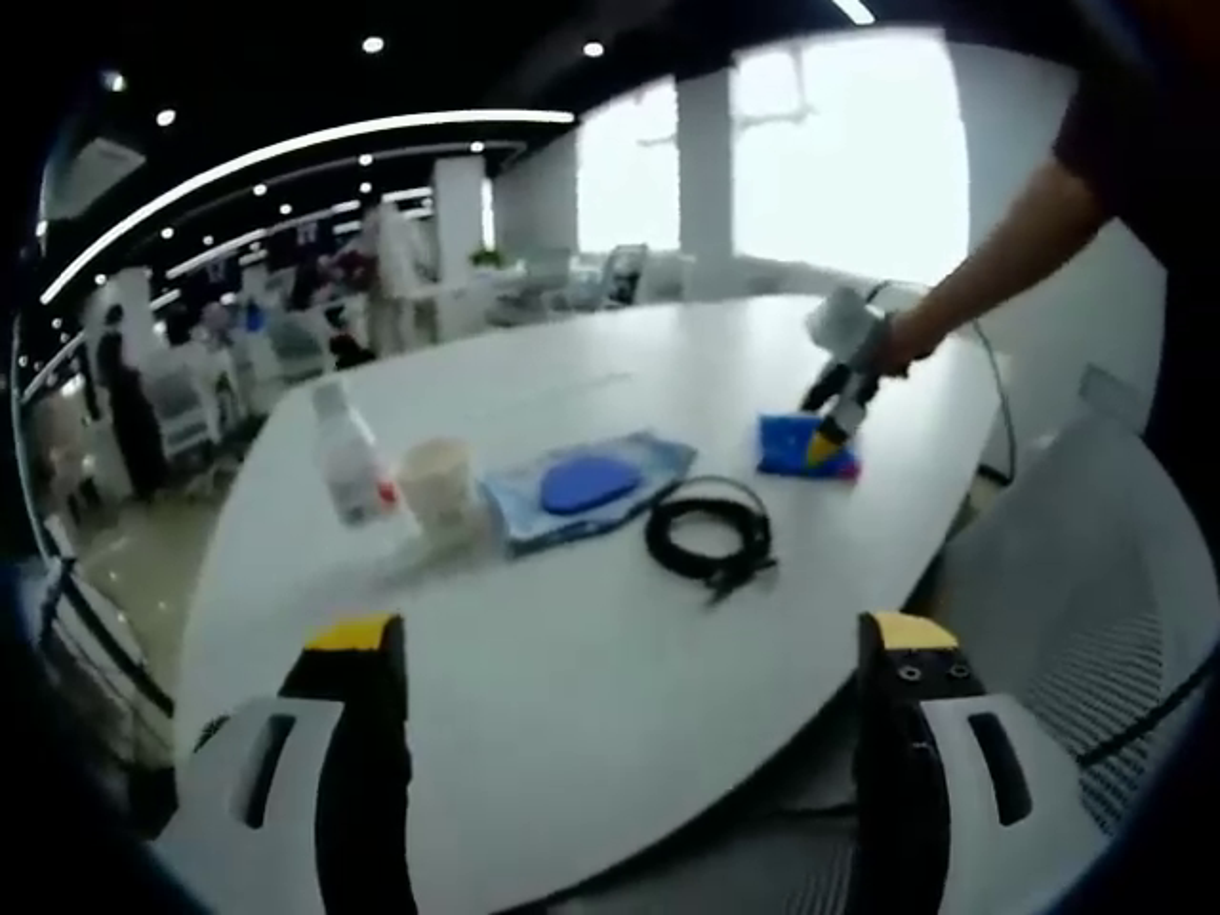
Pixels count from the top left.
(1) A list of the two items meant to run from right to left was accidentally written left to right. Which item heads that mistaken list, the blue tissue pack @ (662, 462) or the white bottle @ (363, 487)?
Solution: the white bottle
(2) A crop window is centered on the blue tissue pack. To re-center it on the white bottle @ (363, 487), which way should it slide, left or right?
Solution: left
(3) Were the two exactly the same model, which would appear bigger in this gripper's view, the white bottle @ (363, 487) or the blue disc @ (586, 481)?
Solution: the white bottle
